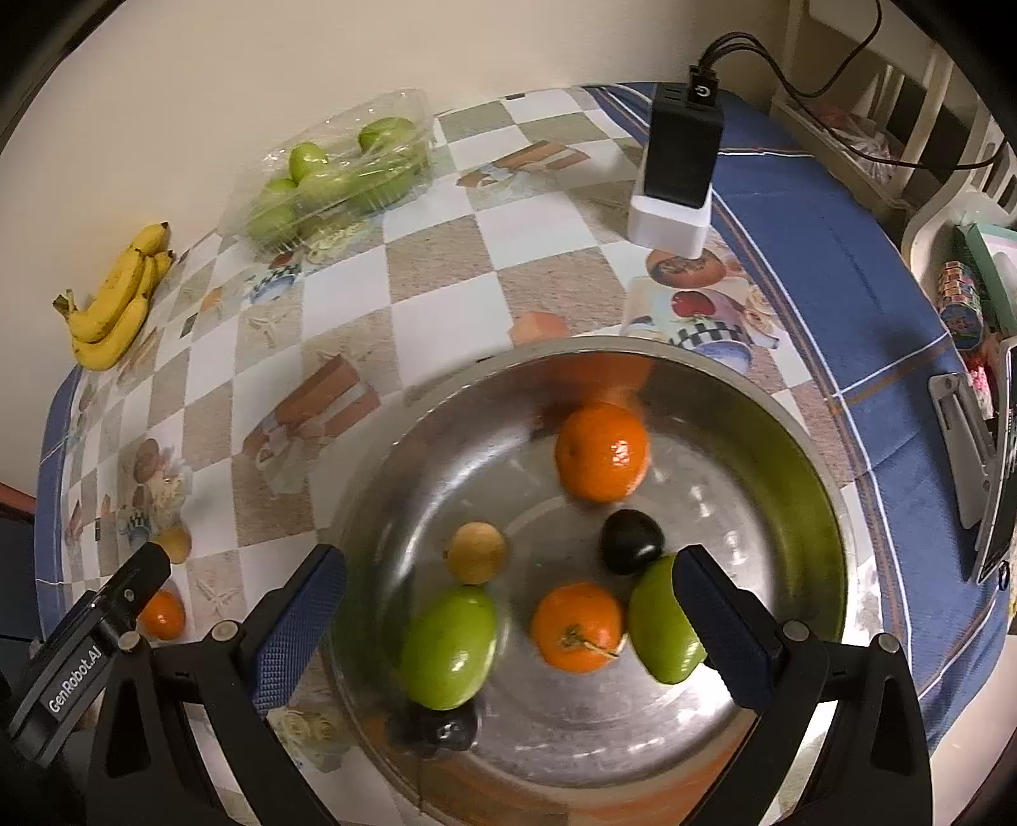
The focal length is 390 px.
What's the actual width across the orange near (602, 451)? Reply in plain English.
It measures about 0.038m.
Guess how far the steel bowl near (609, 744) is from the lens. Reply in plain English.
0.136m from the camera.
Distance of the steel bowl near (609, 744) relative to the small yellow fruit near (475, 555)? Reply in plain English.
Around 0.115m, point to point.
